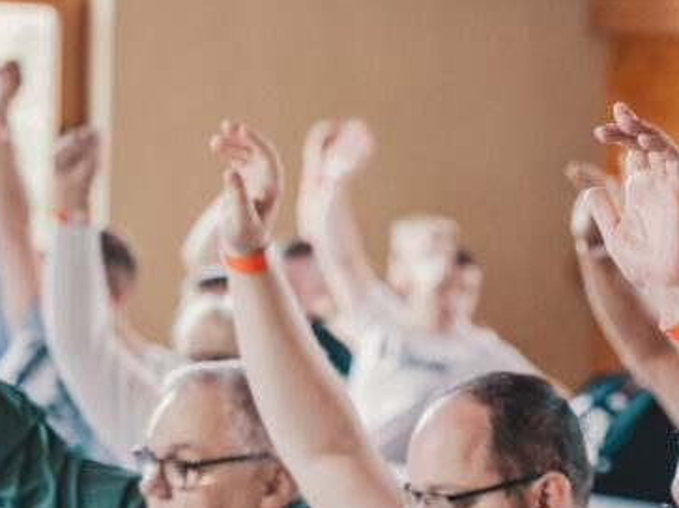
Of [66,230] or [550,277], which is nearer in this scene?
[66,230]

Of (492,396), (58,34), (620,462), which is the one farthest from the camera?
(58,34)

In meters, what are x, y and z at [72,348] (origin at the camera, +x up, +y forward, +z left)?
(-0.20, 5.11, 0.57)

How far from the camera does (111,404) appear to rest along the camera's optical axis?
16.8 feet

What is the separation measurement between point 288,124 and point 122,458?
5.92m

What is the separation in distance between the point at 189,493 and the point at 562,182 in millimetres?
8561

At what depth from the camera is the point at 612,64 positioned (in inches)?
466

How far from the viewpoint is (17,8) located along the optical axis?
36.6ft

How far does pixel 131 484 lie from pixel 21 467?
0.58 ft

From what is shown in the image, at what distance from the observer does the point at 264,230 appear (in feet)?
11.8

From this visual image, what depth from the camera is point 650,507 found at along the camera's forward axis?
6690 millimetres

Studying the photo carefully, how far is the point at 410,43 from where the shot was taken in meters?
11.6

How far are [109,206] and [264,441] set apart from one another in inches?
301

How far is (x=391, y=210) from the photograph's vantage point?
456 inches

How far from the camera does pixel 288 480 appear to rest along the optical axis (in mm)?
3414

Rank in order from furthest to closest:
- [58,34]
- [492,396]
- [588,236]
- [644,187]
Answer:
1. [58,34]
2. [588,236]
3. [492,396]
4. [644,187]

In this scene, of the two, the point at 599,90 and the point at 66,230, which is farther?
the point at 599,90

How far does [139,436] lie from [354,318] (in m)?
2.49

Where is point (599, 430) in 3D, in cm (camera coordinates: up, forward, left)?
(-51, 676, -74)

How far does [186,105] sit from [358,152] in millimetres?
3682

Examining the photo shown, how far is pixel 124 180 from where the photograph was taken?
36.0 ft

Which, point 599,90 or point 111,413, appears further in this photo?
point 599,90

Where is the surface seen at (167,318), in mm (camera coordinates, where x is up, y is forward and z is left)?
(-301, 11097, 793)
